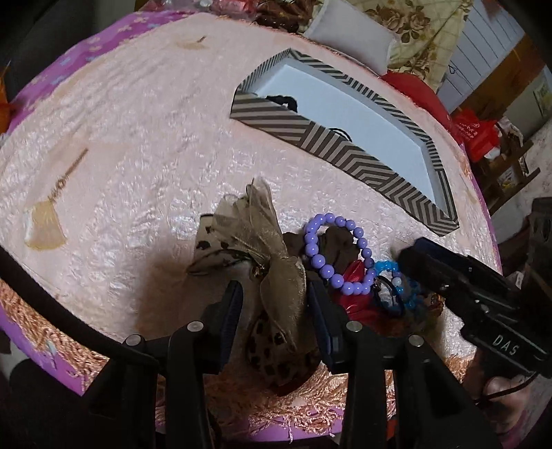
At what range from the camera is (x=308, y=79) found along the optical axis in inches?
11.49

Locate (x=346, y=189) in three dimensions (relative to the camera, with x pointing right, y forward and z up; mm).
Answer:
(73, 209, 45)

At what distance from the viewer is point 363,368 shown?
5.4 centimetres

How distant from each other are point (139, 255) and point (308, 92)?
1.003ft

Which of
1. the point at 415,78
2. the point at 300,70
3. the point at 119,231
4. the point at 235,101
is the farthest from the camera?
the point at 415,78

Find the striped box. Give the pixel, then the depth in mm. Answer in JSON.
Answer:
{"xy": [345, 155], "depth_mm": 197}

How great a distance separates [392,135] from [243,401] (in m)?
0.419

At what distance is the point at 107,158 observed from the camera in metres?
0.135

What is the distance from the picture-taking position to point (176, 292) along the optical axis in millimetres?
122

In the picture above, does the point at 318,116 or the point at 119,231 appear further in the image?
the point at 318,116

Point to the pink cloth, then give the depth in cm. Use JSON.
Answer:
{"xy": [137, 138], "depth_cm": 15.3}

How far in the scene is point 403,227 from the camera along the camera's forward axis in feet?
0.728

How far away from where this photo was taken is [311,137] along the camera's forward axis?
191mm

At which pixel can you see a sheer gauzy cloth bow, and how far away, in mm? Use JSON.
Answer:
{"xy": [262, 241], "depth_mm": 135}

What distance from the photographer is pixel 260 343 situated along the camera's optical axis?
11.2cm

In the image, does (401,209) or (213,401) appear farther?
(401,209)

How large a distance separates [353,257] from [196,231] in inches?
4.54

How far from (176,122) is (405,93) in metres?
0.799

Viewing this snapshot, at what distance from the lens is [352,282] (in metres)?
0.137

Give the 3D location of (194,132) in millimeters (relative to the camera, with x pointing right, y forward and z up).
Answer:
(-78, 175, 95)
